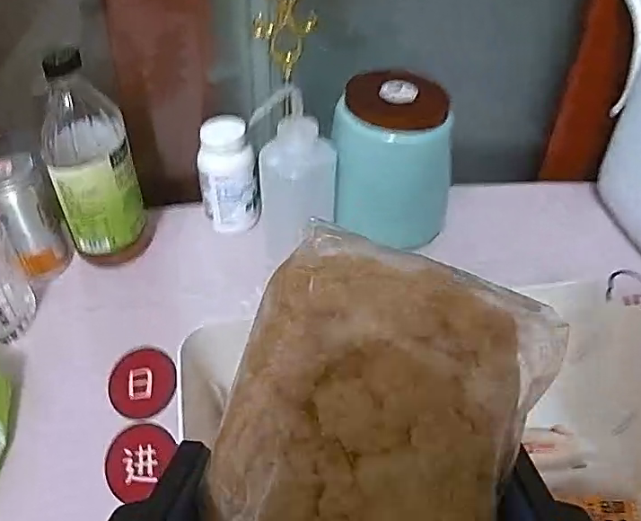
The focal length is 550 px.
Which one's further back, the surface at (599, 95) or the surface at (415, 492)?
Probably the surface at (599, 95).

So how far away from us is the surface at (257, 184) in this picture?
The surface at (257, 184) sits about 48.9 cm away.

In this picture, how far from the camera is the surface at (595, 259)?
Its depth is about 49.8 cm.

